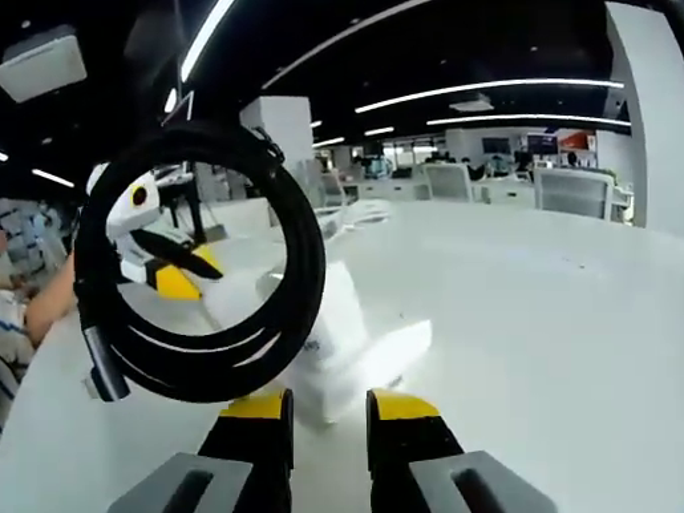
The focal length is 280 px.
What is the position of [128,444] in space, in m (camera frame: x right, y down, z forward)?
(-0.123, 0.107, 0.099)

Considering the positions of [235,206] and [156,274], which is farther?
[235,206]

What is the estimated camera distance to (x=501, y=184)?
2141 millimetres

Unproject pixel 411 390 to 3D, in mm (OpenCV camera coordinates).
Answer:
(43, 81, 155)

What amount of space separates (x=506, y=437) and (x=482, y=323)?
0.122 meters

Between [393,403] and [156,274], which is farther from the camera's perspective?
[156,274]

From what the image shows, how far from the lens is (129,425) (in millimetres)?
113

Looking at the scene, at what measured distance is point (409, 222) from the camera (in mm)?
625

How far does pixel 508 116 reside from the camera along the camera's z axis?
13.362 feet

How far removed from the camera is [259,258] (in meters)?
0.470

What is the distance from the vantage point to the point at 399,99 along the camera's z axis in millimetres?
4493

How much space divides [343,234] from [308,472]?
1.496 ft

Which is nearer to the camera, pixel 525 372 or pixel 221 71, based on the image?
pixel 525 372

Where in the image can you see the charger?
(338,331)

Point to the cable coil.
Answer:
[194,265]

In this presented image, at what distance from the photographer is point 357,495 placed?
89 millimetres

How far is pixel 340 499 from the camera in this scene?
87mm

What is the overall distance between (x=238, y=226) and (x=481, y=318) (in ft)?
7.018

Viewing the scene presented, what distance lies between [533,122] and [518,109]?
35.8 cm
